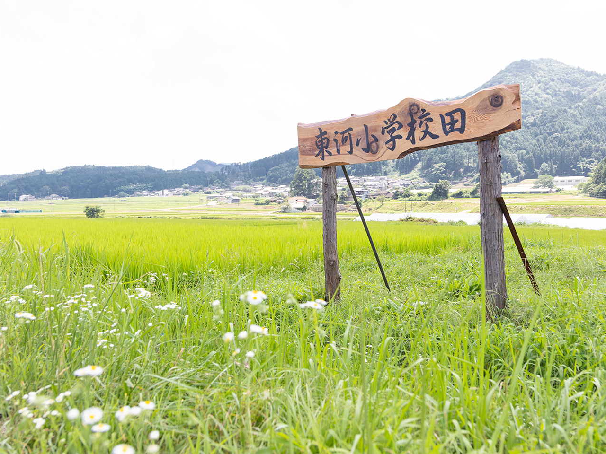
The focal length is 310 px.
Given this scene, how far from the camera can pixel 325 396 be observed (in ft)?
3.59

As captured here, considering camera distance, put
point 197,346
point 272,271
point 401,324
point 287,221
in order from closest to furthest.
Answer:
1. point 197,346
2. point 401,324
3. point 272,271
4. point 287,221

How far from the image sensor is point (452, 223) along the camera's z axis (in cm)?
1957

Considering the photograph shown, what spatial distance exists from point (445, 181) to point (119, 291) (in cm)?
6025

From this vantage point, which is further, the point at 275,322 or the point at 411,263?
the point at 411,263

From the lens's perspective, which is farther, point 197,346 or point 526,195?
point 526,195

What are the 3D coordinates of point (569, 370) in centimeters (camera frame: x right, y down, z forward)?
(142, 77, 163)

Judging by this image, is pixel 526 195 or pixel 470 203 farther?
pixel 526 195

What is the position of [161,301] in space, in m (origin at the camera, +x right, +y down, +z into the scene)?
(-1.13, 0.60, 2.54)

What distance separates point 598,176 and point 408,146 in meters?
80.1

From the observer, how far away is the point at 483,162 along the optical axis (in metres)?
2.75

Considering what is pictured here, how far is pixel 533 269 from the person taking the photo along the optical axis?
506cm

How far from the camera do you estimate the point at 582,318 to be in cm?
212

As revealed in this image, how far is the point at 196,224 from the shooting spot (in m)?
12.5

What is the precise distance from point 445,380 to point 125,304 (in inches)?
79.7

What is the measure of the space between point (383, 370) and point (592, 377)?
47.6 inches

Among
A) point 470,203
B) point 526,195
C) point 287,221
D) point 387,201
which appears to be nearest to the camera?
point 287,221

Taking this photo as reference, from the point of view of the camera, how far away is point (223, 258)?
4550 mm

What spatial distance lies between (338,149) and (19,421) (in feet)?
10.4

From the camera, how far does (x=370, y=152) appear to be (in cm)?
329

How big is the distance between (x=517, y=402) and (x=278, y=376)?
1.00 metres

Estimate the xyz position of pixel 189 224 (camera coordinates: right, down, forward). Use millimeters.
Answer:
(-4610, -107, 12839)

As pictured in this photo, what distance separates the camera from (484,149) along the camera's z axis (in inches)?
107
